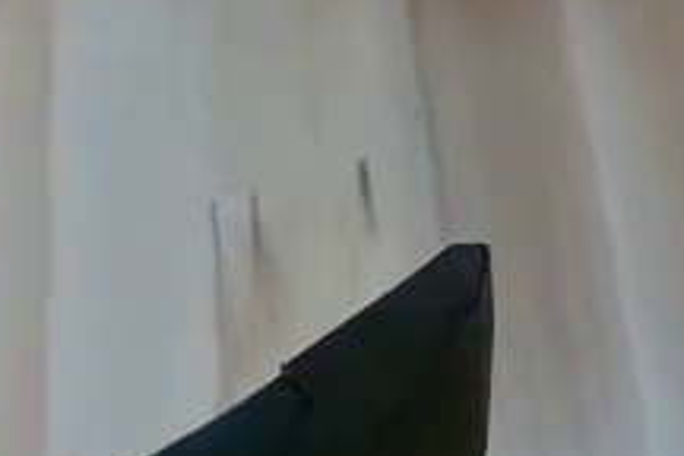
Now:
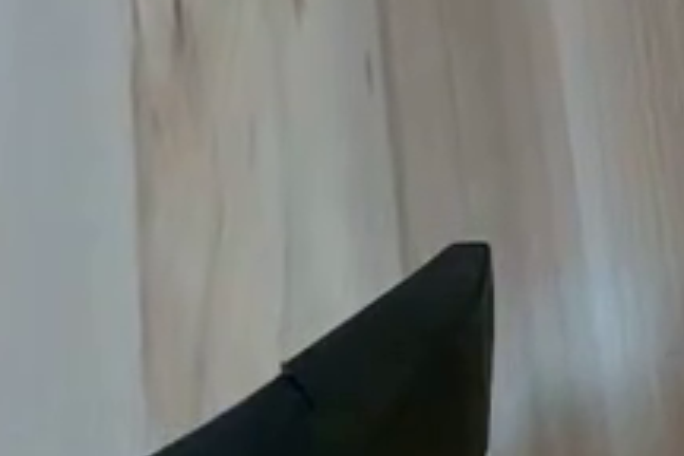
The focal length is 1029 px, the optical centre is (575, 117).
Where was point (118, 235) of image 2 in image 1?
hidden
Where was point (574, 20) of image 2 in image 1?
[628, 233]
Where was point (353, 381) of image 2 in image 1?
on the gripper
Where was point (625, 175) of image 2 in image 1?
out of view
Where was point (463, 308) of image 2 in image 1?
on the gripper
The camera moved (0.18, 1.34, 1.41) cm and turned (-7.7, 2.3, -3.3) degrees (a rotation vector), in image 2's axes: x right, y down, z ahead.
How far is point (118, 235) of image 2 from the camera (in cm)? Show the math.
In image 1: hidden, so can't triangulate
Depth by eye ≈ 19.9 cm
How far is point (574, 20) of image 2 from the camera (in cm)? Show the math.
In image 1: (628, 233)
Lens distortion: small
Corrected for the turn = (628, 233) rotated by (7.7, -2.3, 3.3) degrees = (584, 96)
Disparity in y = 96 - 20 = 76 px
Pixels from centre = 96 - 117 = -21 px
Depth = (focal length × move down - pixels from centre × move ahead) / disparity = (1029 × 1.34 - (-21) × 1.41) / 76 = (1378.86 - (-29.61)) / 76 = 1408.47 / 76 = 18.5 cm
